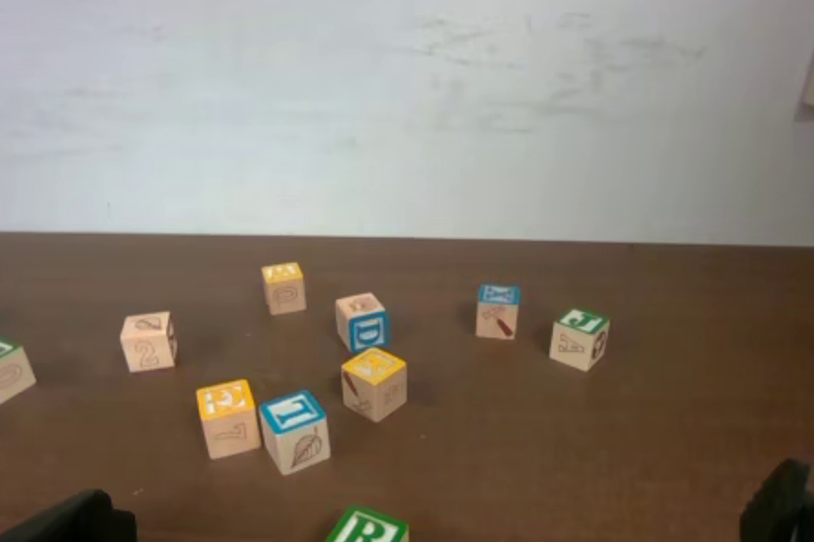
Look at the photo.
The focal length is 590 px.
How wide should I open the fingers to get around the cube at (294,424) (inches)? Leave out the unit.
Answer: 1.3
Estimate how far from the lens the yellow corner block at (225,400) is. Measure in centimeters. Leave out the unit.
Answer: 34.4
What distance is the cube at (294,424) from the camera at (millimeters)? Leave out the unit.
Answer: 327
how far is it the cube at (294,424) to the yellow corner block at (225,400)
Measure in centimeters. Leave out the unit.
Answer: 4.8
